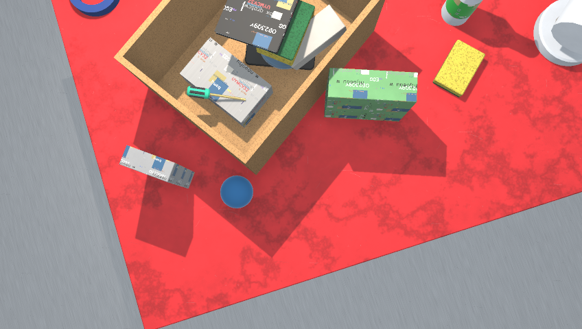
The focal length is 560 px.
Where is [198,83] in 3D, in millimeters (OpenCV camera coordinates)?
(-188, -163, 1137)

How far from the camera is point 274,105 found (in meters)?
1.190

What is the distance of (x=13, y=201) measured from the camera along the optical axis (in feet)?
6.624

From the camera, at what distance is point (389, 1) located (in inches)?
47.70

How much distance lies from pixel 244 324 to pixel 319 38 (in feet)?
3.987

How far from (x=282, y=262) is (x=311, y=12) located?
50.1 cm

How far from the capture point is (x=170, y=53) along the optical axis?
1.149 metres

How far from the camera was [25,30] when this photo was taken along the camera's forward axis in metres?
2.086

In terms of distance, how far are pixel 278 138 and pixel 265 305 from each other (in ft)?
3.348

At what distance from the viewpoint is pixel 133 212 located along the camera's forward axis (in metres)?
1.176

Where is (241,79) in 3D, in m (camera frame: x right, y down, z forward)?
(-0.099, -0.173, 1.135)

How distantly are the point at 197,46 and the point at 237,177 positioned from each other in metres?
0.307

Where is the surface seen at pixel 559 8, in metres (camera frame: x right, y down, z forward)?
(0.558, -0.324, 1.165)

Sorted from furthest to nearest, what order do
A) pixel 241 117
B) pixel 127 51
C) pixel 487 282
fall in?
pixel 487 282 → pixel 241 117 → pixel 127 51

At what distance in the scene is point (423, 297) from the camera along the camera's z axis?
1950 millimetres

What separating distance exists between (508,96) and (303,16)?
47.4 cm

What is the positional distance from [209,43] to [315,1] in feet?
0.827

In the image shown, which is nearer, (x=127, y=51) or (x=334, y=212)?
(x=127, y=51)

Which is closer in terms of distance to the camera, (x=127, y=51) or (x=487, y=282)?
(x=127, y=51)

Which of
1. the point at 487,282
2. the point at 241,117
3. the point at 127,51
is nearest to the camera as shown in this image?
the point at 127,51

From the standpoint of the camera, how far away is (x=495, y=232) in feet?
6.456

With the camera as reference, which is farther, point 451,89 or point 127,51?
point 451,89

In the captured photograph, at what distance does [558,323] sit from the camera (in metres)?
1.930
